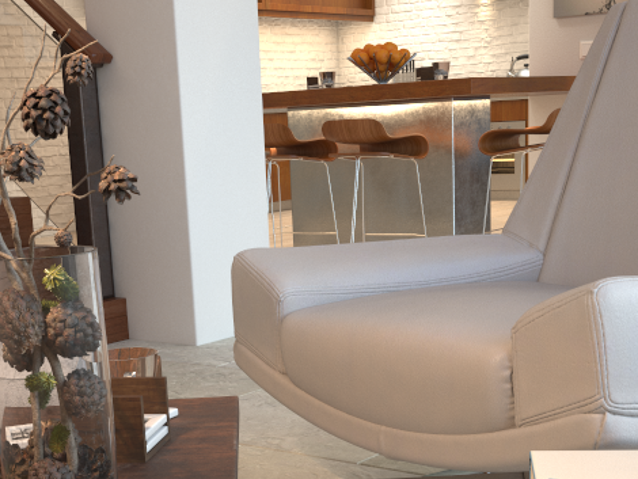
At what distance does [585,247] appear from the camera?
2.54 m

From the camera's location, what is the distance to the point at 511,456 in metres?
1.84

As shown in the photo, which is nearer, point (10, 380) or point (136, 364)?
point (10, 380)

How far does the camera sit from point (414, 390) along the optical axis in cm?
199

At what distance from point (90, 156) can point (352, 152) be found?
7.21 ft

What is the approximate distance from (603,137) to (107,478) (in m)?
1.67

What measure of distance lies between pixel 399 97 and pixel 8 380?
4.64m

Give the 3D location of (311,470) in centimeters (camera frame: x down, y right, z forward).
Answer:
(52, -2, 266)

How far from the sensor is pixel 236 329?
8.06 ft

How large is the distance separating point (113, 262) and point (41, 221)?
4879mm

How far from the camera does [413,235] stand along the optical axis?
5.97m

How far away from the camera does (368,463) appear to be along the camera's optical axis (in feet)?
8.84

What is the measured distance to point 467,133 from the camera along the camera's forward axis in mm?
6083

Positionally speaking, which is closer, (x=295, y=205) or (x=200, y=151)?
(x=200, y=151)

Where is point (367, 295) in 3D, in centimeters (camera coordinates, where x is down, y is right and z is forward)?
(12, 10, 246)

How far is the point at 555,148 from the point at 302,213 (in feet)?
13.0

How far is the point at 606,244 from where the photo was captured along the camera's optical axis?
2507 millimetres

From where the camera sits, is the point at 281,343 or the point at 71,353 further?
the point at 281,343

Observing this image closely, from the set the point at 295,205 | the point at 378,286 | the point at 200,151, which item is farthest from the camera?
the point at 295,205

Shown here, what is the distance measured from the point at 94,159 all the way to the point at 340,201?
2218 mm

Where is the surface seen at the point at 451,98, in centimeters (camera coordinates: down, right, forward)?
(-67, 64, 596)

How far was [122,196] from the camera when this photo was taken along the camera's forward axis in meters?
1.05

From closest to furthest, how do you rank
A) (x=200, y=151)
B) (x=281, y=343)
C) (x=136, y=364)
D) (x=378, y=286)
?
(x=136, y=364), (x=281, y=343), (x=378, y=286), (x=200, y=151)
